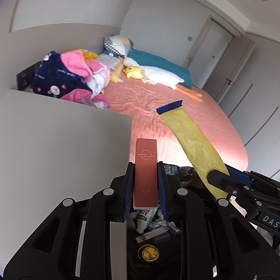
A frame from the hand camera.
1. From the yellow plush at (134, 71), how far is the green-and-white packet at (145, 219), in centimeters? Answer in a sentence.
From the yellow plush at (134, 71) to the green-and-white packet at (145, 219) it is 130.6 centimeters.
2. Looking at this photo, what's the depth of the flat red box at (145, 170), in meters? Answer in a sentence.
From where the picture was taken, the flat red box at (145, 170) is about 0.111 meters away.
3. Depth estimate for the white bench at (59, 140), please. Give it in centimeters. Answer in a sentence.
Looking through the camera, the white bench at (59, 140) is about 25.5 centimeters away.
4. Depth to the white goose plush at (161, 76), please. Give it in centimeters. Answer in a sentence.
The white goose plush at (161, 76) lies at roughly 138.6 centimeters from the camera.
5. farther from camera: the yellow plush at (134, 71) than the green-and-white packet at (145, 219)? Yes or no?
Yes
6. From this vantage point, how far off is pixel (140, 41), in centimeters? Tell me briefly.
Looking through the camera, pixel (140, 41) is about 213.5 centimeters away.
